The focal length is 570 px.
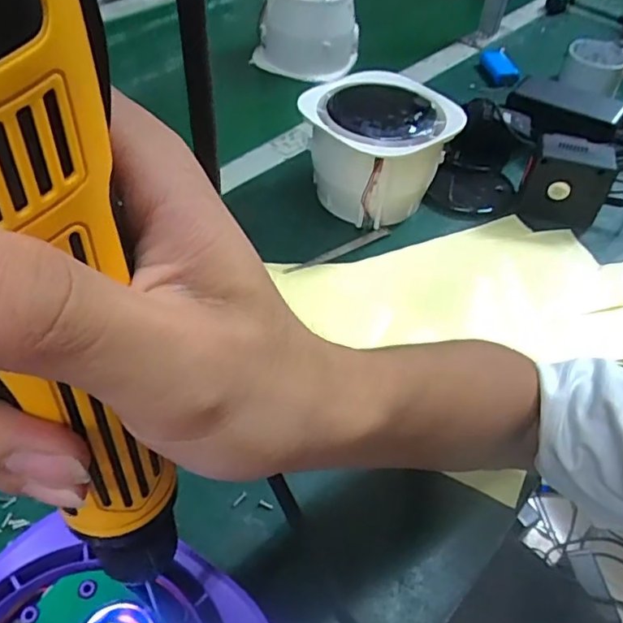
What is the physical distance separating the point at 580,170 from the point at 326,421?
502mm

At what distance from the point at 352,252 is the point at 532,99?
0.314m

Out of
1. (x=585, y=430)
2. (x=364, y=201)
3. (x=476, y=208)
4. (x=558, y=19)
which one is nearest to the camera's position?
(x=585, y=430)

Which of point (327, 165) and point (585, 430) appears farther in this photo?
point (327, 165)

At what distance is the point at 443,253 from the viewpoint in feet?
1.848

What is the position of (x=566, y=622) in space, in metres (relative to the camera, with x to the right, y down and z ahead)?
(0.228, 0.278, 0.511)

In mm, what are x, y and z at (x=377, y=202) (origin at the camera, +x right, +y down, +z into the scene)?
(63, -105, 546)

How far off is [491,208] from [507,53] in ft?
1.287

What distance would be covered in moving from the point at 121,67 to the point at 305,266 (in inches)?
29.23

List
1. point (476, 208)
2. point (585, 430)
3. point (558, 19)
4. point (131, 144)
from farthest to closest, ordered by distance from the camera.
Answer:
point (558, 19) > point (476, 208) > point (585, 430) > point (131, 144)

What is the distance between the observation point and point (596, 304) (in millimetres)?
565

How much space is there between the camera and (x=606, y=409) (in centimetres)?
30.2

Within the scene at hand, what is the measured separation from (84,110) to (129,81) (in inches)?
43.23

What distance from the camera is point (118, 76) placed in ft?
3.472

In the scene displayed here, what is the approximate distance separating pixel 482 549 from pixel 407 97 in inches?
16.35

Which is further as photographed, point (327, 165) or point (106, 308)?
point (327, 165)

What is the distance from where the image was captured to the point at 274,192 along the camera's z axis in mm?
605

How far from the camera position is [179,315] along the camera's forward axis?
10.9 cm

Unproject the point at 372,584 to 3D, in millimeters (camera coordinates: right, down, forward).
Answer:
(37, 168, 351)

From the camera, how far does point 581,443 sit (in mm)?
304

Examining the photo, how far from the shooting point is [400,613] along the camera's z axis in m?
0.340

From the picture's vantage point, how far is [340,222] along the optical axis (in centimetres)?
58.4
